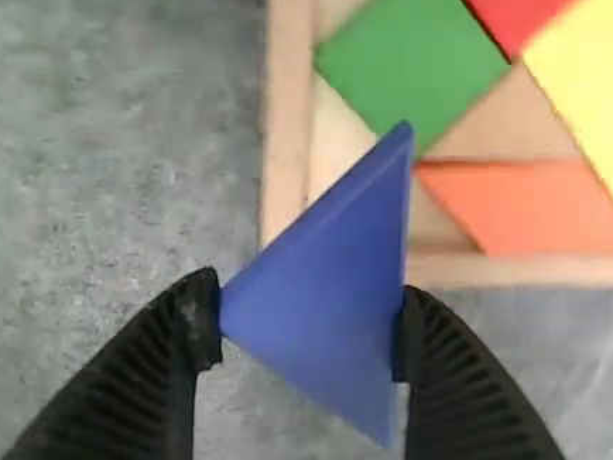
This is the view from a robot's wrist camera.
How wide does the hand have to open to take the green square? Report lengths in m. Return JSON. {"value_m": 0.036}
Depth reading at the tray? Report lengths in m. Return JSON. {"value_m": 0.152}
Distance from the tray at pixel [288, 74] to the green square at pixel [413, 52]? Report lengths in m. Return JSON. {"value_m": 0.031}
